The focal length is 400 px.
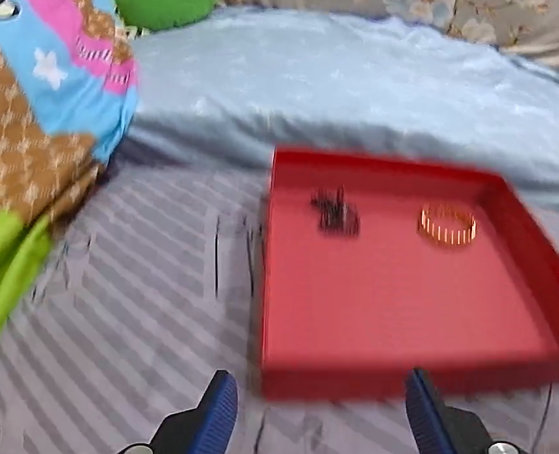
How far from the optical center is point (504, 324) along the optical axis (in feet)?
0.905

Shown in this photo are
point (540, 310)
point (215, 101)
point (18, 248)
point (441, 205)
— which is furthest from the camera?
point (215, 101)

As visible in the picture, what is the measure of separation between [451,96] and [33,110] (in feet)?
2.091

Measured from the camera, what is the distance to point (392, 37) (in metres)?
0.989

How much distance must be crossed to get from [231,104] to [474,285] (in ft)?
1.171

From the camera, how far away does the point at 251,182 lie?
1.383 feet

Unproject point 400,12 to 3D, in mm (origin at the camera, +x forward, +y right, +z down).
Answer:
(1086, 354, -679)

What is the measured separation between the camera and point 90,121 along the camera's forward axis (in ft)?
1.417

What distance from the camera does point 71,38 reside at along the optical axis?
48.9 cm

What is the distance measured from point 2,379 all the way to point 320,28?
1.036m

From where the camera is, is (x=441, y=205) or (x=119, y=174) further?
(x=119, y=174)

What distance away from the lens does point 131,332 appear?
10.23 inches

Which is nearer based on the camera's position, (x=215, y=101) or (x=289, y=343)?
(x=289, y=343)

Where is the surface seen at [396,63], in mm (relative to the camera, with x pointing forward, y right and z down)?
(777, 238, -351)

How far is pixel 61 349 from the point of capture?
24.2 centimetres

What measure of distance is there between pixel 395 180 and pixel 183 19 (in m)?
0.834

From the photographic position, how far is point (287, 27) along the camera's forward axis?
980mm

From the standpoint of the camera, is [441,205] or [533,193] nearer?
[441,205]

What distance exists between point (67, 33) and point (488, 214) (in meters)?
0.608

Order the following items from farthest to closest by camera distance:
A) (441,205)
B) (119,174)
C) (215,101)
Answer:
(215,101), (119,174), (441,205)

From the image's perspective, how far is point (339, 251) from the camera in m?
0.337

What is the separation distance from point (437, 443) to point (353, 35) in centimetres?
104.4

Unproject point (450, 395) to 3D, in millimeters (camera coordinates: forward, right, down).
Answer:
(221, 107, 105)
